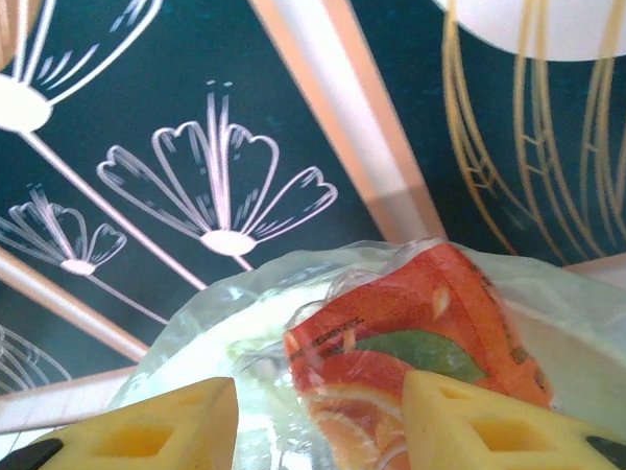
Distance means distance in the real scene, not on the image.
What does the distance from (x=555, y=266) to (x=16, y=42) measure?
38.8cm

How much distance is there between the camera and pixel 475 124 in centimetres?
24.4

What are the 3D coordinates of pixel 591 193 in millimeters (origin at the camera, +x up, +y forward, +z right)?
(27, 274, 186)

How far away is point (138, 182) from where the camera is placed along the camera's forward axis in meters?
0.293

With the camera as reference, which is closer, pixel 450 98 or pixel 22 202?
pixel 450 98

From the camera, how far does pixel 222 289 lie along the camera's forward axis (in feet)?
0.676

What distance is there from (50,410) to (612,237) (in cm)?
77.3

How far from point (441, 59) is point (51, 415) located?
0.758 m

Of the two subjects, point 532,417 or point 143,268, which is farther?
point 143,268

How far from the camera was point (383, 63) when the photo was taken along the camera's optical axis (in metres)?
0.222

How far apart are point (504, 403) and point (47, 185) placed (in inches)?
12.98

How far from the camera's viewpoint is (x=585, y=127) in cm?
24.1

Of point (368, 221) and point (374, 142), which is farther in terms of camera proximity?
point (368, 221)

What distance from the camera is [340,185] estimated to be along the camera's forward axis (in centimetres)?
28.3

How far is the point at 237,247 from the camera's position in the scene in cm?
33.5

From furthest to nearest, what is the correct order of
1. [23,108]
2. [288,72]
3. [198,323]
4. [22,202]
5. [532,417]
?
[22,202] > [23,108] > [288,72] > [198,323] > [532,417]

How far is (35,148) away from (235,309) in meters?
0.194

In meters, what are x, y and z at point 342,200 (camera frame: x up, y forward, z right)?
(0.025, 0.292, 0.021)

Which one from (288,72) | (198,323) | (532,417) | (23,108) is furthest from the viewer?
(23,108)

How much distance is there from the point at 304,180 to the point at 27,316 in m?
0.362

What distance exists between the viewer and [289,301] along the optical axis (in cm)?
20.1

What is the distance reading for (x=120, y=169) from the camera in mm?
285

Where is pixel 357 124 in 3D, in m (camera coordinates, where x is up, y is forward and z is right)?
(0.066, 0.249, 0.027)
